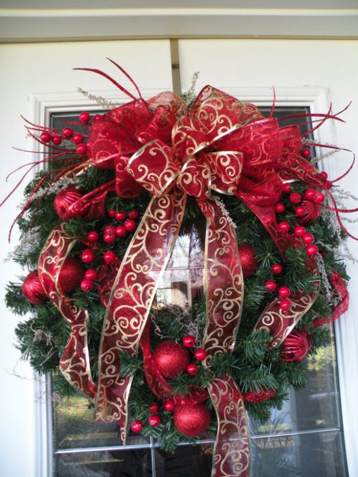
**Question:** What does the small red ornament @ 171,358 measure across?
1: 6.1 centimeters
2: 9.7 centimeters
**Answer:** 1

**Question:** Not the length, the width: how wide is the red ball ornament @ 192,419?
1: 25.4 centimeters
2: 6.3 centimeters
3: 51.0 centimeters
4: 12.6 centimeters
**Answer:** 2

